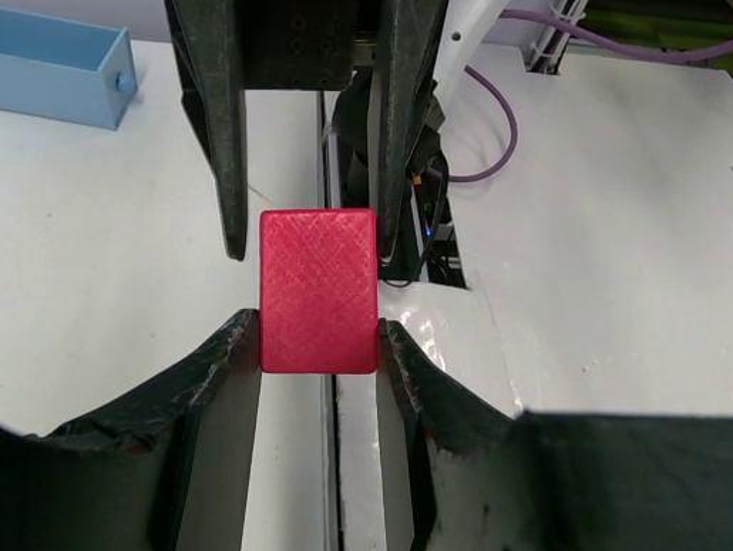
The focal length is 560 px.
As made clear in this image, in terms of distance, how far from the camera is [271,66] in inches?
7.60

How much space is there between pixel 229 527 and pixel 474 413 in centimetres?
5.5

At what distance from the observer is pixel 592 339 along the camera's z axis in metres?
0.526

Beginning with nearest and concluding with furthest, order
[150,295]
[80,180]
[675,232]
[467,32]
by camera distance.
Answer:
[467,32]
[150,295]
[80,180]
[675,232]

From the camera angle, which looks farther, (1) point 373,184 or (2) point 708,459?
(1) point 373,184

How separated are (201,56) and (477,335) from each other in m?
0.401

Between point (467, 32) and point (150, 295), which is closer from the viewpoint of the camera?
point (467, 32)

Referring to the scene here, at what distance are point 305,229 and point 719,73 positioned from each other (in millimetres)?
937

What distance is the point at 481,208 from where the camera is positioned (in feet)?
1.958

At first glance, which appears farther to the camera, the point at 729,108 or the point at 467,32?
the point at 729,108

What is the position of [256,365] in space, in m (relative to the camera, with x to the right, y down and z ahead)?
(-0.027, 0.022, 0.136)

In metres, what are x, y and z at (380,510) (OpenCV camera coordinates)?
(0.010, 0.167, 0.399)

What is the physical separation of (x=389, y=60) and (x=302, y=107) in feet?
1.685

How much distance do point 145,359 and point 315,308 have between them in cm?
34.1

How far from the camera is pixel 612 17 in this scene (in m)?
2.743

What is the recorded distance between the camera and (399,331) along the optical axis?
132 mm

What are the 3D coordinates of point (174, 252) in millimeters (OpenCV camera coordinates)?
(-174, -21, 498)

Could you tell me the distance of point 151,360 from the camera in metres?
0.437

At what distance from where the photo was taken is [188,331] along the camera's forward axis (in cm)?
45.7

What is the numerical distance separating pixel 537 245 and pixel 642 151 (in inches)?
9.48

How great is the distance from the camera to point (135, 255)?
49.0 cm

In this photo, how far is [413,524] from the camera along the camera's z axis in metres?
0.072

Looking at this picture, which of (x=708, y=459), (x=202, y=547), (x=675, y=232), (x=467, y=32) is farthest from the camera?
(x=675, y=232)
